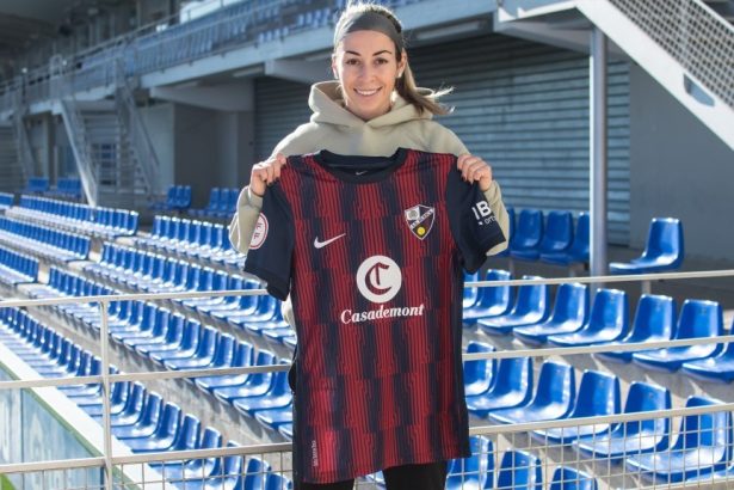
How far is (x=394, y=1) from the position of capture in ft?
41.0

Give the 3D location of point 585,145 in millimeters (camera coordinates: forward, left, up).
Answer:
(12547, -2609, 1190)

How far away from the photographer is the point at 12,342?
1253 centimetres

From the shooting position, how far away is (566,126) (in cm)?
1289

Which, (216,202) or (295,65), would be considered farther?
(216,202)

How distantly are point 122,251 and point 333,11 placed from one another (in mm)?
4602

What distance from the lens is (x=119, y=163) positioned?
22.2 m

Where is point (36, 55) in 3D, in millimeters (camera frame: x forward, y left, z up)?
(42906, 13504, 7727)

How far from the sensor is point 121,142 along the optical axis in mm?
22281

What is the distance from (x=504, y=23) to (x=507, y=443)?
14.8 ft

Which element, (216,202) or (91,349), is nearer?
(91,349)

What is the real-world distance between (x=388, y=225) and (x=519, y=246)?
802cm

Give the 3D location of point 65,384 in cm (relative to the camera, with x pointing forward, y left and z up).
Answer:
(313, 90, -41)

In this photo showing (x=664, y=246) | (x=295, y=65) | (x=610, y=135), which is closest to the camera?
(x=664, y=246)

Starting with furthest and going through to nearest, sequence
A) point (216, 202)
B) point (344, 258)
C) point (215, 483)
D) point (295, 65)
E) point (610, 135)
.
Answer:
point (216, 202)
point (295, 65)
point (610, 135)
point (215, 483)
point (344, 258)

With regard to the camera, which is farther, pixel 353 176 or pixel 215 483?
pixel 215 483

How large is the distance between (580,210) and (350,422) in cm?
1060

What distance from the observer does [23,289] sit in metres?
15.6

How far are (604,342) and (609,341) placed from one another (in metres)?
0.06

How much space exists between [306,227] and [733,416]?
8.99ft

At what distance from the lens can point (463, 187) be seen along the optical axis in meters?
2.58

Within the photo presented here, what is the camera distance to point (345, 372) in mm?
2486

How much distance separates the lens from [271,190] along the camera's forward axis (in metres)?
2.54
